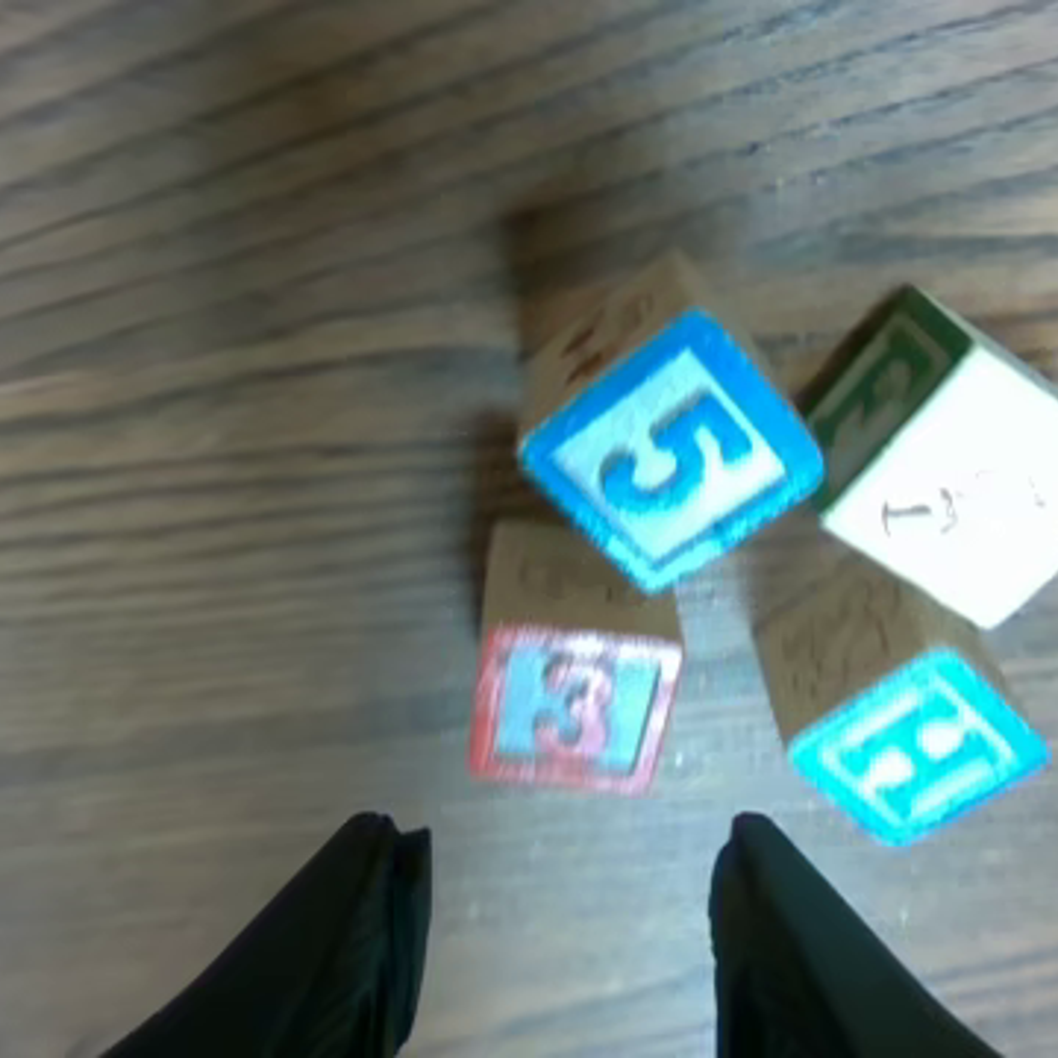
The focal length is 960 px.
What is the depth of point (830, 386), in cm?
14.9
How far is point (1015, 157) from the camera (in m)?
0.132
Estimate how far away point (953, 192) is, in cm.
13.4
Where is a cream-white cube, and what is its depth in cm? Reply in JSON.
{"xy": [983, 480], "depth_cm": 12.3}
